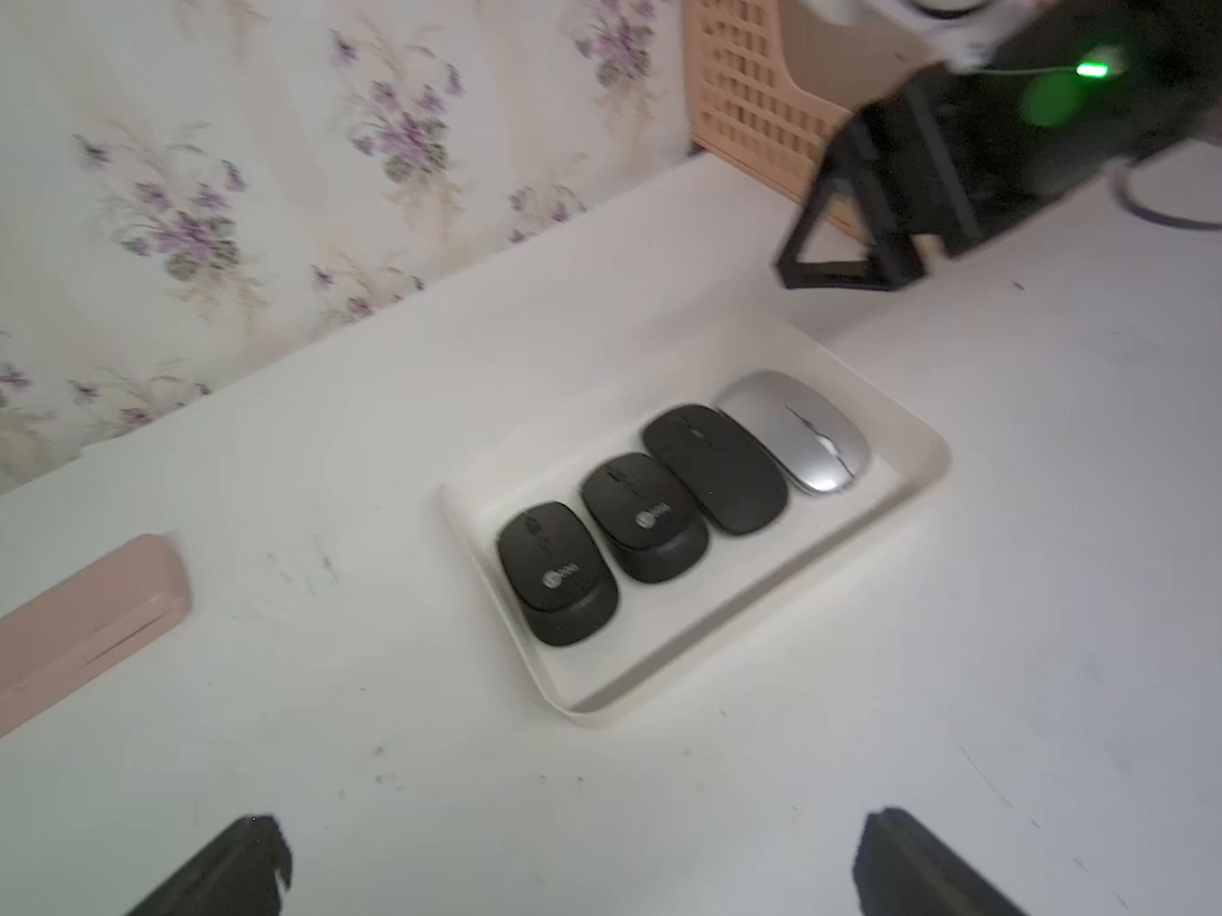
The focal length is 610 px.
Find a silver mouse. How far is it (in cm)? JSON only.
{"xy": [803, 430], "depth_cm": 41.5}
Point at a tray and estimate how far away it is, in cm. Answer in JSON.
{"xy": [665, 629], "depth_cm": 35.6}
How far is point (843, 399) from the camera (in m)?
0.42
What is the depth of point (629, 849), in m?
0.29
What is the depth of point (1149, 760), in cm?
27.8
